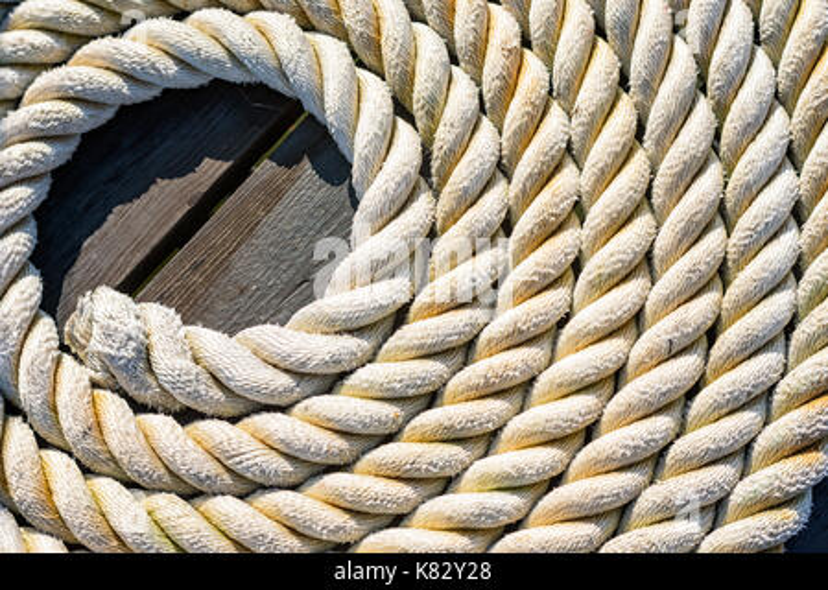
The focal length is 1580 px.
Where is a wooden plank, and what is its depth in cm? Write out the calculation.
Position in the image: (150, 185)
Edges: (43, 273), (266, 89)
Span in pixels = sqrt((266 - 43)**2 + (273 - 89)**2) = 289 px
True span ~ 15.0 cm
Depth = focal length * true span / span in pixels = 1580 * 15.0 / 289 = 82.0 cm
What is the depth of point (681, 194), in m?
0.77
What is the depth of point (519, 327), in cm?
75.8
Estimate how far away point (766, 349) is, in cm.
75.7
